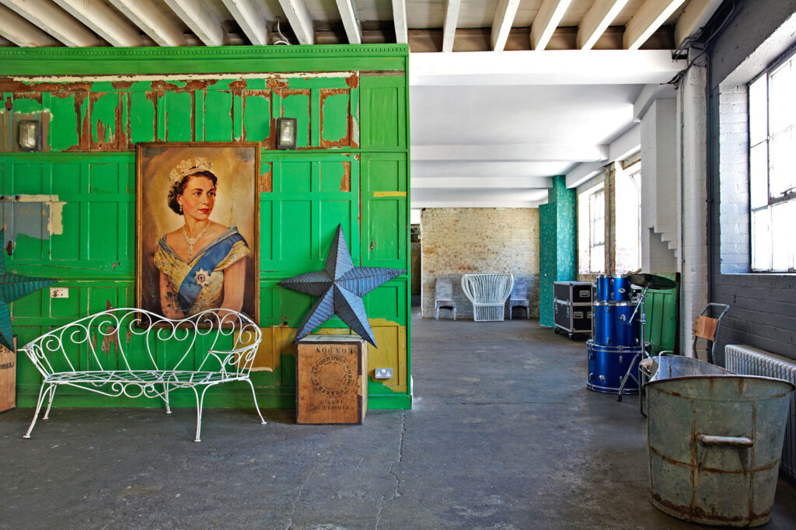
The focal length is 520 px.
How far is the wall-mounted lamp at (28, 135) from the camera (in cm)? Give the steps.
Opposite edges: (29, 119), (29, 151)
Real span ~ 29.0 cm
Span in the image = 151 - 119 = 32 px
Depth = focal length * real span / span in the image = 520 * 29.0 / 32 = 471.2 cm
